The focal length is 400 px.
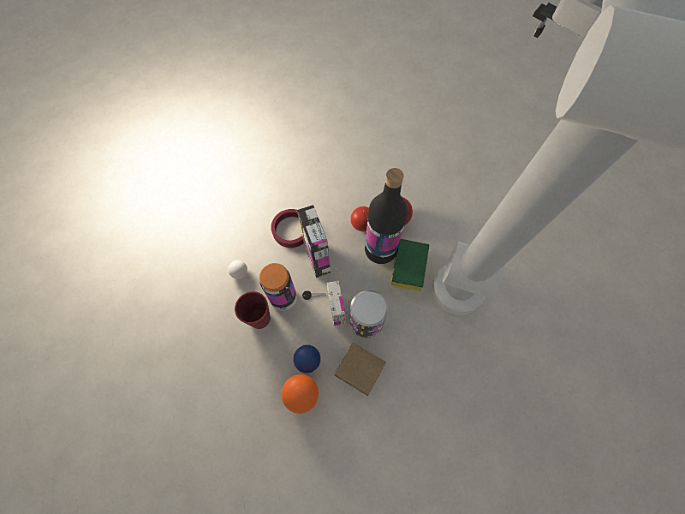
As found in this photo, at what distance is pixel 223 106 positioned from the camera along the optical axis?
113.8 cm

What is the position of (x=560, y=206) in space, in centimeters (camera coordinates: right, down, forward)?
(25.5, -5.9, 46.9)

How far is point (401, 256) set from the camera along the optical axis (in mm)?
913

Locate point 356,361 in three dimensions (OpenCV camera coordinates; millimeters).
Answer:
(29, 214, 826)

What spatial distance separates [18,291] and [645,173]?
155.9 centimetres

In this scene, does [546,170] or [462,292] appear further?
[462,292]

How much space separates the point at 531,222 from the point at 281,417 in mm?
597

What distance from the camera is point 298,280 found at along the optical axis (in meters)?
0.926

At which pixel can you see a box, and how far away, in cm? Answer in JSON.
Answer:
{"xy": [360, 368], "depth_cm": 81.9}

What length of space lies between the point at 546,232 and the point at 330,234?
0.523 m

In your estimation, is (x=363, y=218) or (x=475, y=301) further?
(x=363, y=218)

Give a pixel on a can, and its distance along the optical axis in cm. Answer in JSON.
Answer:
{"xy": [367, 313], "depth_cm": 78.0}

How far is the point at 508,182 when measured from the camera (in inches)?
40.51

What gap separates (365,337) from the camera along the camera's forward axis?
0.861 m

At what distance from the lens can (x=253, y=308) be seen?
884 mm

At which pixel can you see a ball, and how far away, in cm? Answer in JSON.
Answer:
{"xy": [237, 269], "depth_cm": 89.4}

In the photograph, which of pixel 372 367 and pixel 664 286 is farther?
pixel 664 286

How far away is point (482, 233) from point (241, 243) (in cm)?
57.0

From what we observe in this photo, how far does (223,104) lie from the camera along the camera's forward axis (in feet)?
3.745

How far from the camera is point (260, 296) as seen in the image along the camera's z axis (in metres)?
0.831
